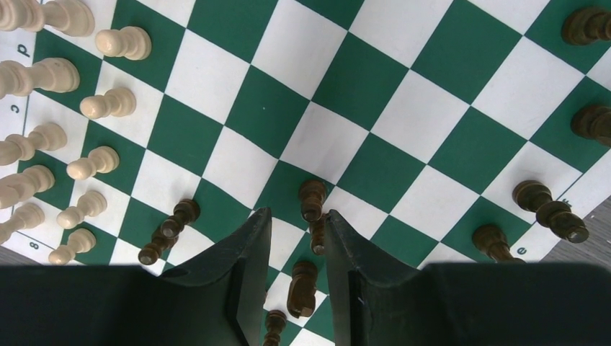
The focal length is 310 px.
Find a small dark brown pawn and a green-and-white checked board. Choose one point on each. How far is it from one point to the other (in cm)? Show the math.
Small dark brown pawn: at (313, 190), depth ≈ 17.5 cm
Green-and-white checked board: at (406, 99), depth ≈ 16.0 cm
Offset in the image plane ≈ 6.7 cm
Depth offset = 17.5 - 16.0 = 1.5 cm
Straight-line distance = √(offset in the image plane² + depth offset²) = √(6.7² + 1.5²) = 6.9 cm
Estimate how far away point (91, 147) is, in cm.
19.0
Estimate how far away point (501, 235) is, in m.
0.176
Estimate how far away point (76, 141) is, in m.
0.190
